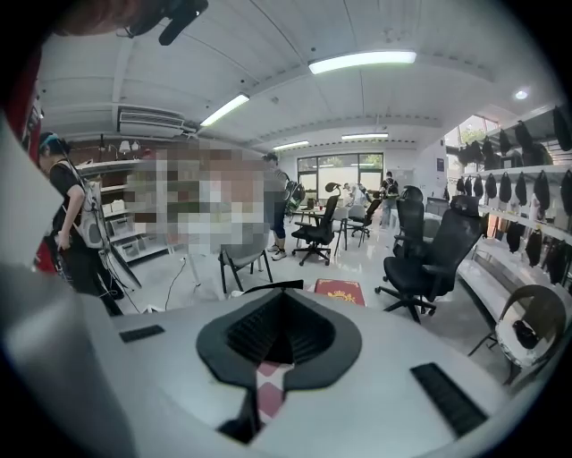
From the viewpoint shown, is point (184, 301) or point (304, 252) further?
point (304, 252)

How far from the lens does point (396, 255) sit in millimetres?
1237

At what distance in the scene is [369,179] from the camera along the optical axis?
13.462 feet

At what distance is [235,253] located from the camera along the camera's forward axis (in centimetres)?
108.2

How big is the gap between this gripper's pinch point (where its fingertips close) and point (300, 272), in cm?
175.7

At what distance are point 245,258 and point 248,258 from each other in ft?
0.120

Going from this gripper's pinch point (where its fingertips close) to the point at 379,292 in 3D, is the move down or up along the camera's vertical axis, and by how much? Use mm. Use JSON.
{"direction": "down", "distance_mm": 723}

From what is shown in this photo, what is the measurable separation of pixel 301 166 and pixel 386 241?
3.990 meters

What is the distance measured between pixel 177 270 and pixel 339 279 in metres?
2.364

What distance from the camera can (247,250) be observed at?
1.112 metres

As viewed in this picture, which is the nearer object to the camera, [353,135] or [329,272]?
[329,272]

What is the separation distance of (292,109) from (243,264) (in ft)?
10.159

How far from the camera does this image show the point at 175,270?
66.50 inches

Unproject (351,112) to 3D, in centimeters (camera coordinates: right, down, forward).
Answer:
(145.0, -245.1, 228.8)

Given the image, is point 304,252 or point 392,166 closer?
point 304,252

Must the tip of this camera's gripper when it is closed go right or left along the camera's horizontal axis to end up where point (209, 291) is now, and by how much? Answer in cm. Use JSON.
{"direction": "left", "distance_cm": 90.3}

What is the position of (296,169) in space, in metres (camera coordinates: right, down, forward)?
(0.412, -2.163, 5.183)

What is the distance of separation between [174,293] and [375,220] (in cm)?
561.3

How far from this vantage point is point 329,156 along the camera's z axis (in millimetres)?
4498

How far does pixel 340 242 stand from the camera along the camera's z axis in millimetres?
2648

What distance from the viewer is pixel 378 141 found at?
11.702 ft

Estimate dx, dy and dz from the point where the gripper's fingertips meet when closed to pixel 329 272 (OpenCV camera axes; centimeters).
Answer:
(59.0, 61.0, 159.3)

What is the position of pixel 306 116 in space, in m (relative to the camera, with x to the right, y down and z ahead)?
(0.472, -2.505, 2.659)

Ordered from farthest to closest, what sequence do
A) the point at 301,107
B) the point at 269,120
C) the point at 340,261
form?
1. the point at 269,120
2. the point at 301,107
3. the point at 340,261

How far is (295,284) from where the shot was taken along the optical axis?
55.2 cm

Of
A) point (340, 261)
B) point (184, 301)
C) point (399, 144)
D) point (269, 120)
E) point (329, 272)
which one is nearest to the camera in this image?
point (184, 301)

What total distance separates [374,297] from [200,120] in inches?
174.06
